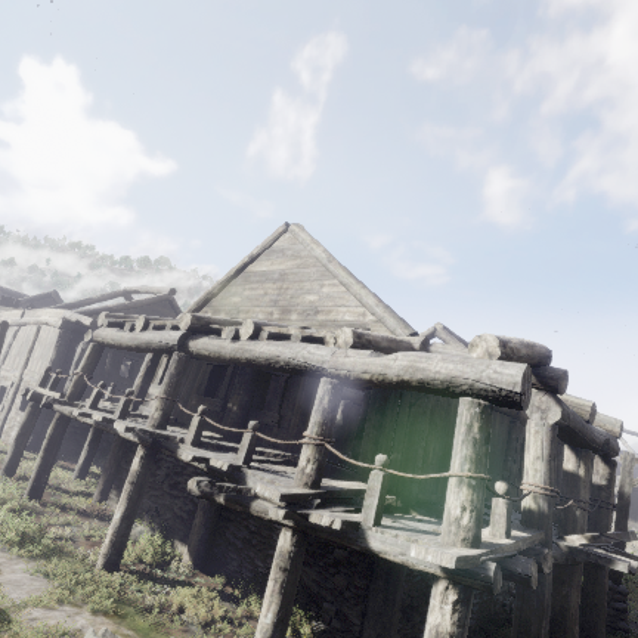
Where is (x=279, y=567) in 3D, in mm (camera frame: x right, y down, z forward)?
(-583, 3643, 6694)

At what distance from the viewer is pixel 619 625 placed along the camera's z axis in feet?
42.1

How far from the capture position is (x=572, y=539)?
7870 mm

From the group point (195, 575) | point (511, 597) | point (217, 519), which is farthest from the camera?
point (511, 597)

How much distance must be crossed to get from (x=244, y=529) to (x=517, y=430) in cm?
734

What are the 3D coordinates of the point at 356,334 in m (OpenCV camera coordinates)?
(0.60, 0.29, 8.03)

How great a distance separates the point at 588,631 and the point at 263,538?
6.93m

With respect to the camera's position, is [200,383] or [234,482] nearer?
[234,482]

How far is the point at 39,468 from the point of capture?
477 inches

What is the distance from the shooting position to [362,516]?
6.25 metres

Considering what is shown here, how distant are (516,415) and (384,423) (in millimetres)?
5019

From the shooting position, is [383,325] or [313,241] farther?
[313,241]

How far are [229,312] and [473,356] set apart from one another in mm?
8696

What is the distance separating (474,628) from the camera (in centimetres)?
1055

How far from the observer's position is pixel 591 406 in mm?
9501

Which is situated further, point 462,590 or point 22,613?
point 22,613

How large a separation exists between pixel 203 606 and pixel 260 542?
5.90 feet

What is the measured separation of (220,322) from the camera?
10.9 metres

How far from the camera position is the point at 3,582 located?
7.09 meters

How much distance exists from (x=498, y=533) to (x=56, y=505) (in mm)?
11593

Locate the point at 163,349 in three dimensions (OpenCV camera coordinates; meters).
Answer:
(-3.64, 0.73, 10.67)

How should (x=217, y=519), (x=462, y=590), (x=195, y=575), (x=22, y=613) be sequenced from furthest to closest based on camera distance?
(x=217, y=519)
(x=195, y=575)
(x=22, y=613)
(x=462, y=590)

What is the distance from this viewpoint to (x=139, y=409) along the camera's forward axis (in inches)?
556
